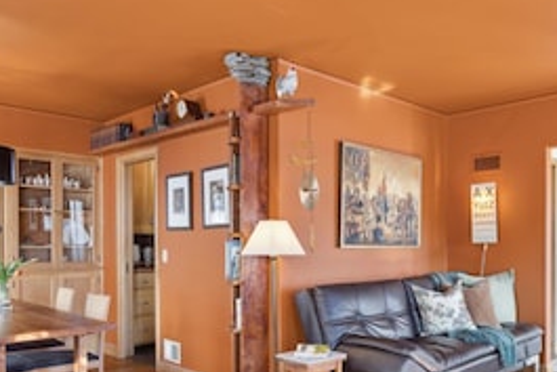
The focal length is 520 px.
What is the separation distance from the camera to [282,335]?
13.2 ft

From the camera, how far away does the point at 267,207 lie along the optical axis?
4122 millimetres

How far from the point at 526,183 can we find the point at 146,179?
15.1ft

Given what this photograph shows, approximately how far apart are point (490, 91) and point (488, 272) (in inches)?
71.9

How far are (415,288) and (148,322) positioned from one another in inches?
140

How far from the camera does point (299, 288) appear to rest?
4131mm

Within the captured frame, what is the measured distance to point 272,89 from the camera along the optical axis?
13.7 ft

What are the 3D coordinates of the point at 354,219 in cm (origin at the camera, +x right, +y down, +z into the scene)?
(70, 31, 454)

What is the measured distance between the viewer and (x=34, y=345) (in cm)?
386

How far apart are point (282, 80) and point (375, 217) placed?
1539mm

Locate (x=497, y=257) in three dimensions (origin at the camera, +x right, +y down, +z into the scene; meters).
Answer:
(2.27, 0.73, 5.01)

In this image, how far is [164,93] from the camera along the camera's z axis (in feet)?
17.3

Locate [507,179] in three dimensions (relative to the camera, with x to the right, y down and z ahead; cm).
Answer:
(233, -7, 497)

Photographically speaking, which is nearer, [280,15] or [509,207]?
[280,15]

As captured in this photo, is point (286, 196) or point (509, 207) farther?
point (509, 207)

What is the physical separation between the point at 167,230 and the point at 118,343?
1.71m

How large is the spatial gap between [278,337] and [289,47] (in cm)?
210

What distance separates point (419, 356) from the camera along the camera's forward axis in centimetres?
312

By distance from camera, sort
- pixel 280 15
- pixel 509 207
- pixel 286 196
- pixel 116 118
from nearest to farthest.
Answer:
1. pixel 280 15
2. pixel 286 196
3. pixel 509 207
4. pixel 116 118

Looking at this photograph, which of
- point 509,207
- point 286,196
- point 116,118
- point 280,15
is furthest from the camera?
point 116,118

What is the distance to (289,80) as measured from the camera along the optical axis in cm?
390

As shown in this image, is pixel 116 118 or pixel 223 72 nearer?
pixel 223 72

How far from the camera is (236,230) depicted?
4.02 metres
